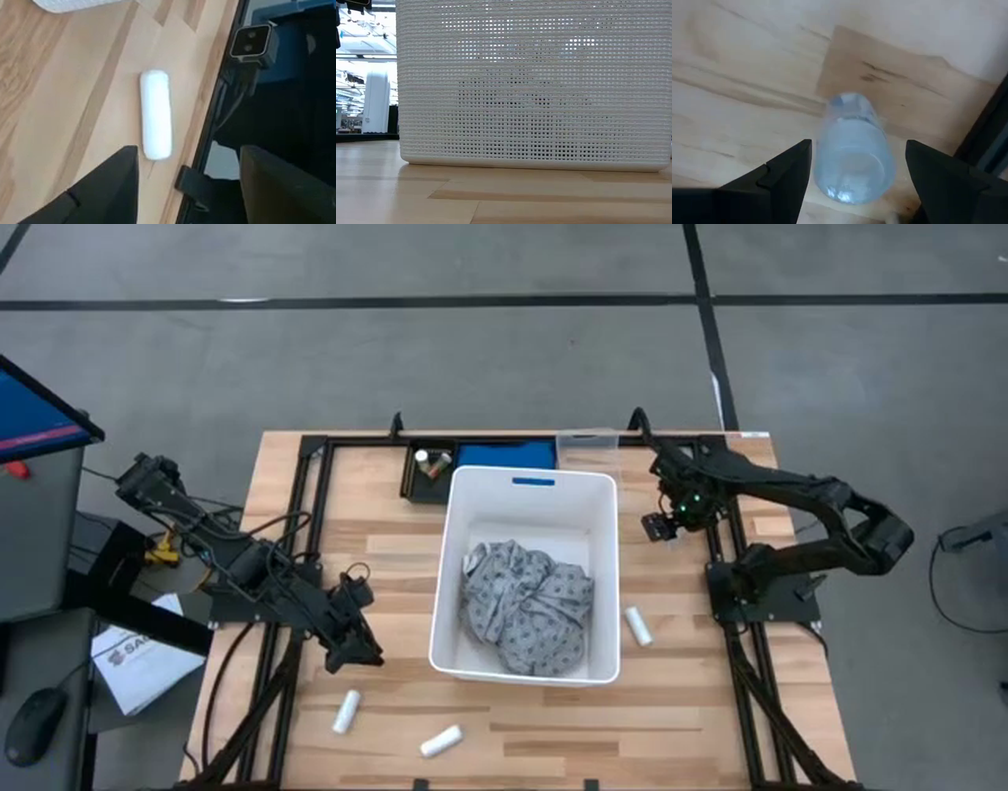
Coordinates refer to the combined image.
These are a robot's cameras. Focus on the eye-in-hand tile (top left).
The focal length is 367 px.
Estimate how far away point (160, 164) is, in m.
0.348
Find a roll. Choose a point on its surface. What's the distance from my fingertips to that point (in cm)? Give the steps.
Where the fingertips would meet: at (195, 162), depth ≈ 11.0 cm
Roll: at (156, 113), depth ≈ 32.4 cm
Forward = object depth - fingertip depth = 32.4 - 11.0 = 21.4 cm
Right of the fingertips ≈ -1.5 cm
Down from the fingertips ≈ -0.6 cm
Total distance = √(forward² + right² + down²) = √(21.4² + (-1.5)² + (-0.6)²) = 21.5 cm
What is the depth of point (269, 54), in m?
0.423
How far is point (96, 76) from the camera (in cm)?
30.1
